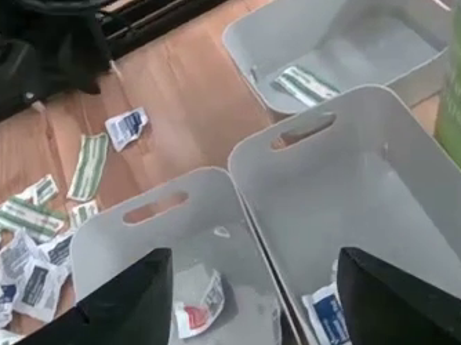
**Question:** Relative to the photo, should the smaller curled packet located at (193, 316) be pushed down or up so it arrives at the green-white strip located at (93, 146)?
**Answer:** Up

**Question:** To close up the space between the gripper and the blue label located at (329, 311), which way should the gripper move sideways?
**Answer:** Right

**Question:** Is the green-white strip sitting left or right of the smaller curled packet in the photo?
**Answer:** Left

**Question:** What depth direction, closer to the camera or farther from it, takes the green-white strip to the blue label?
**Answer:** Closer

**Question:** Which way does the green-white strip have to go in the picture to reach the blue label? Up or down?
**Answer:** Down

